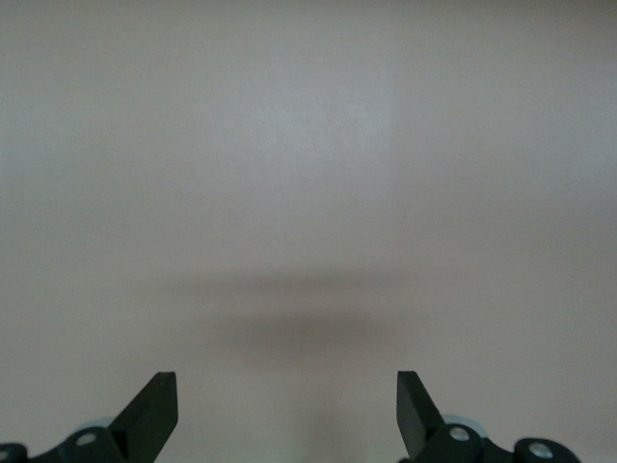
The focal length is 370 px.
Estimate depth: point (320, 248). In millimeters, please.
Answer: 619 mm
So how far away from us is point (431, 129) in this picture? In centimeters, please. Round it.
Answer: 60 cm
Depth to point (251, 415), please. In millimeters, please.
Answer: 659 mm
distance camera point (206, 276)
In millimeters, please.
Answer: 621 mm
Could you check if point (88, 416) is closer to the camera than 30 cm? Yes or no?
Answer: no
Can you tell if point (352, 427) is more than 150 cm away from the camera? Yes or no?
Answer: no
